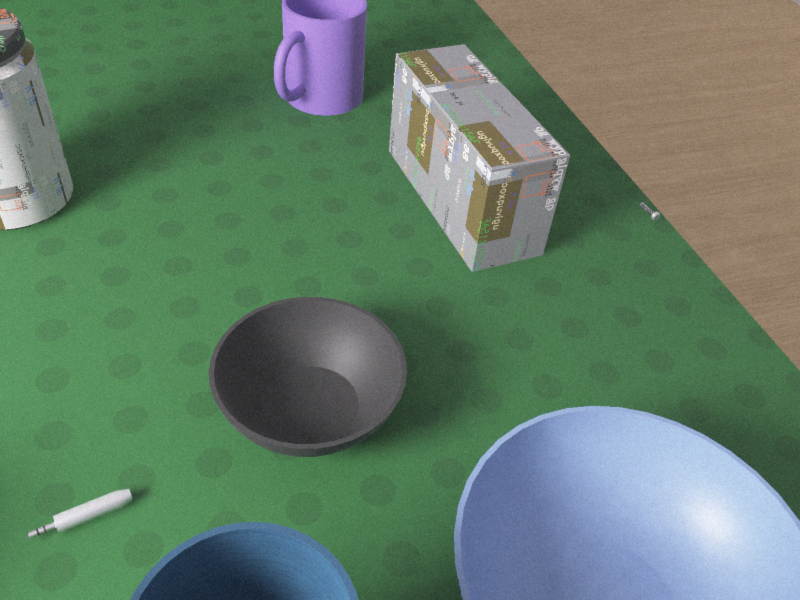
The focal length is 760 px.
Is the bowl at x=307, y=375 nearer to the point the photo was taken from than the plug at x=86, y=512? Answer: No
What's the range from the camera to the mug at x=322, y=55? Answer in a sentence. Answer: The distance between the lens and the mug at x=322, y=55 is 26.8 inches.
What distance separates the spot at x=609, y=476 from the camera? Answer in a sentence. Answer: From the viewpoint of this photo, the spot at x=609, y=476 is 17.2 inches away.
What distance is the spot at x=497, y=501 from the camera at? Answer in a sentence. Answer: From the viewpoint of this photo, the spot at x=497, y=501 is 16.2 inches away.
What's the depth to the box at x=475, y=156? Answer in a sentence. Answer: The box at x=475, y=156 appears at a camera distance of 21.0 inches.
i need the depth for the spot at x=128, y=334
Answer in a sentence. Answer: The spot at x=128, y=334 is at a depth of 20.2 inches.
